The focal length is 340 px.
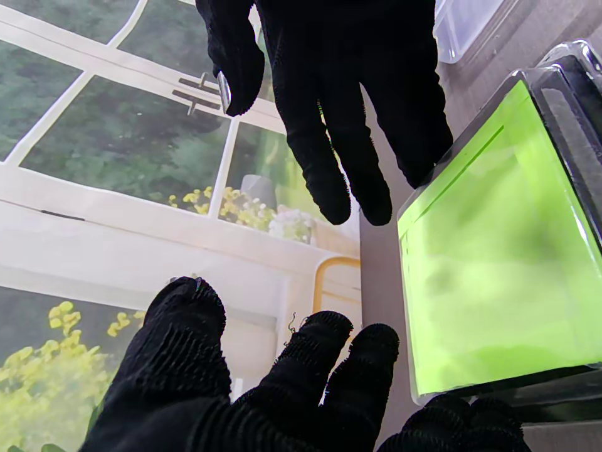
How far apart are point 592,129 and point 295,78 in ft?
0.43

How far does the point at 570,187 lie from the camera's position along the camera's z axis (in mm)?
120

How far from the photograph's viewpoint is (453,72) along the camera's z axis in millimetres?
307

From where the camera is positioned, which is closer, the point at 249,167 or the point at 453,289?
the point at 453,289

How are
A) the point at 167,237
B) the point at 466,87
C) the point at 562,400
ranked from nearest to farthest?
the point at 562,400 < the point at 466,87 < the point at 167,237

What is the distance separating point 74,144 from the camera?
1.327 feet

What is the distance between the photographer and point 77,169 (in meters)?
0.38

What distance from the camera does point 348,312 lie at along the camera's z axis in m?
0.41

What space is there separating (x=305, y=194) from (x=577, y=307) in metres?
0.41

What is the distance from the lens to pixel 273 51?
175mm

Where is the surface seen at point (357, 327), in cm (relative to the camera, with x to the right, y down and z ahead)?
(6.7, 12.0, 39.9)

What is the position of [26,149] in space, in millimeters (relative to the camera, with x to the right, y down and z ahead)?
(-292, -81, 377)

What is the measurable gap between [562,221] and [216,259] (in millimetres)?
332

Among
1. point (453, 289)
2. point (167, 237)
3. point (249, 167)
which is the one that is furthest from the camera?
point (249, 167)

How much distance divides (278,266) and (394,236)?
14.1 cm

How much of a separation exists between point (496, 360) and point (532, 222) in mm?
57

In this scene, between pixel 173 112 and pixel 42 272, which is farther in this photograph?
pixel 173 112

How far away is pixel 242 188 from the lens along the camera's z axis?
465mm

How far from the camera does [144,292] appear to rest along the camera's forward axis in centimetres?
33.5

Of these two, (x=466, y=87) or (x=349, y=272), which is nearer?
(x=466, y=87)

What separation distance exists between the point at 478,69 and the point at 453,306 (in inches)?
8.05

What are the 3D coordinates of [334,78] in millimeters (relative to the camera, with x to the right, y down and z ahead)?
(18, -76, 182)

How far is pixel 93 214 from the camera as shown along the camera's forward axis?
0.36 metres
